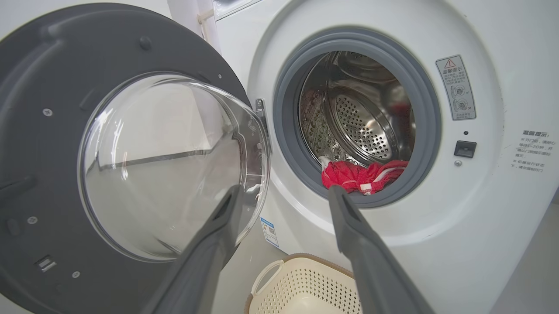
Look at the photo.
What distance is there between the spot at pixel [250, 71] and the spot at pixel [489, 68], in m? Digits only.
0.398
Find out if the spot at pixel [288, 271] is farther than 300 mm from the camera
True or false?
true
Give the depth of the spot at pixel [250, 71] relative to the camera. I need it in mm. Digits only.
475
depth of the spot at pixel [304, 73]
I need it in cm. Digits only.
45.6
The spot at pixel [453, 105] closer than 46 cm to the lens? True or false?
true
